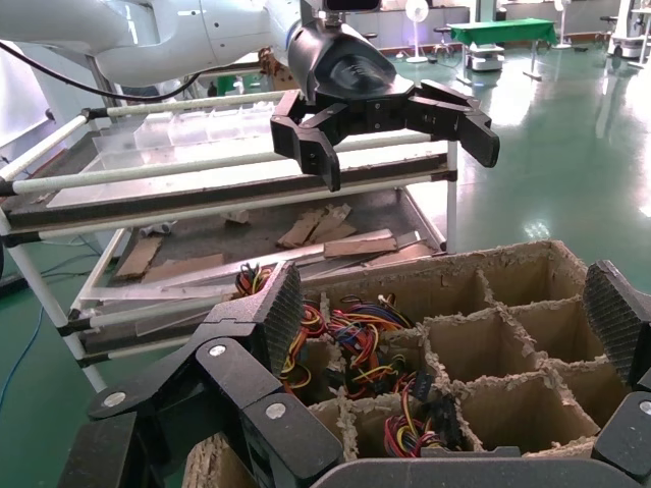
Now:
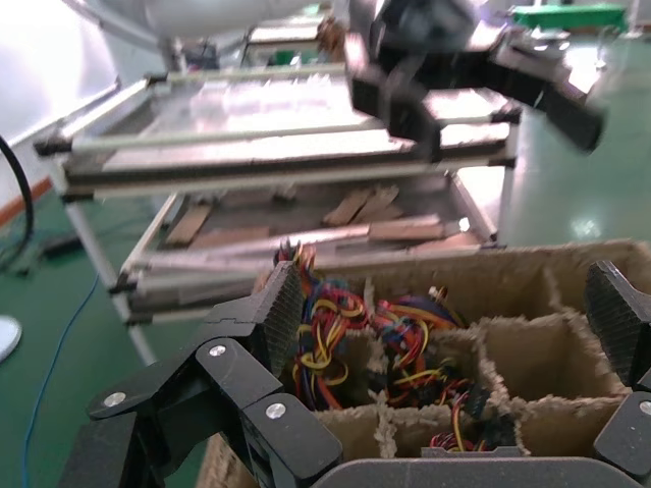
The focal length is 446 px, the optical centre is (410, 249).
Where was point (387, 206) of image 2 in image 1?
[340, 224]
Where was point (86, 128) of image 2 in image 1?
[24, 168]
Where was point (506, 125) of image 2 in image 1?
[445, 142]
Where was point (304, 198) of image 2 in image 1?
[256, 223]
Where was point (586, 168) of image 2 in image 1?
[530, 173]
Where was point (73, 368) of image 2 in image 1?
[21, 417]
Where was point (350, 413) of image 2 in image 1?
[315, 407]
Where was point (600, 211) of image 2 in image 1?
[547, 213]
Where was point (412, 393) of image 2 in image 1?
[368, 388]
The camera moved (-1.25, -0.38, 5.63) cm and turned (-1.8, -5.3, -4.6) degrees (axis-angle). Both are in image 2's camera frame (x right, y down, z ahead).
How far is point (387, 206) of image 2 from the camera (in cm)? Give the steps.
Same point in image 1: (340, 224)
Lens distortion: small
With the camera's turn undone = (340, 224) rotated by (1.8, 5.3, 4.6) degrees = (384, 206)
Shift in x = 384 − 387 = -3 px, too small to triangulate
Depth ≈ 161.2 cm
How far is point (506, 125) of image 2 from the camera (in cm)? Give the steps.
Same point in image 1: (445, 142)
Lens distortion: small
With the camera's turn undone = (445, 142) rotated by (1.8, 5.3, 4.6) degrees = (497, 131)
Shift in x = 497 − 506 = -9 px, too small to triangulate
Depth ≈ 113.1 cm
